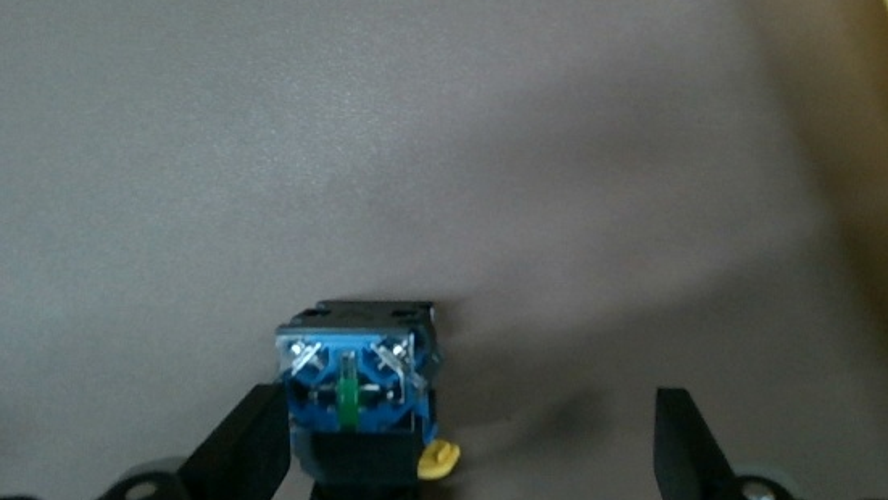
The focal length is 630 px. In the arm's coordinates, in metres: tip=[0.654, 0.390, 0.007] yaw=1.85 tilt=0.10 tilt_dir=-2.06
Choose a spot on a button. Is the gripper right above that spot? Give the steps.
Button: pixel (355, 407)
Where the gripper would land: (483, 388)
Offset right in the image ≈ -0.026 m
Offset up in the image ≈ 0.006 m (as if seen from straight overhead; perspective puts the point's pixel below the landing spot)
Image right, in the arm's axes = (cos(yaw), sin(yaw)) = (cos(1.85), sin(1.85)) = (-0.276, 0.961)
Image up, in the arm's axes = (-sin(yaw), cos(yaw)) = (-0.961, -0.276)
Move = offset right · image right + offset up · image up = -0.026 · (-0.276, 0.961) + 0.006 · (-0.961, -0.276) = (0.001, -0.027) m
Goal = tip + move = (0.654, 0.390) + (0.001, -0.027) = (0.655, 0.363) m
Length of the move = √(0.001² + (-0.027)²) = 0.027 m
Lined up (within 0.02 m)? 0.027 ≥ 0.02, so no
